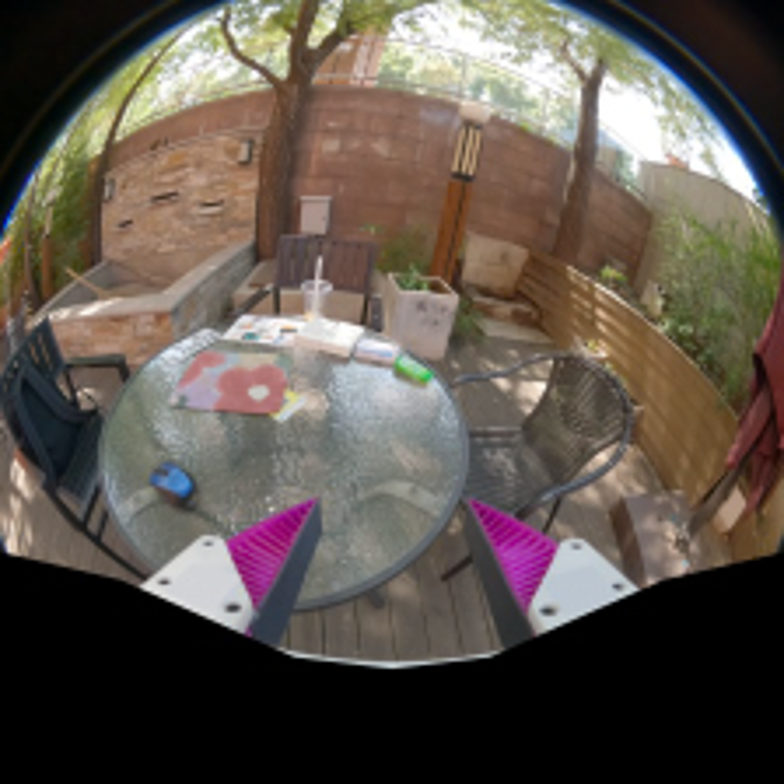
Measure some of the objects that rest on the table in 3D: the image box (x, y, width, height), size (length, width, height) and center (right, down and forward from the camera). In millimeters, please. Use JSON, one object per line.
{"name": "blue computer mouse", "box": [150, 462, 46, 46], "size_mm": [87, 53, 30], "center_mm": [-341, 142, 365]}

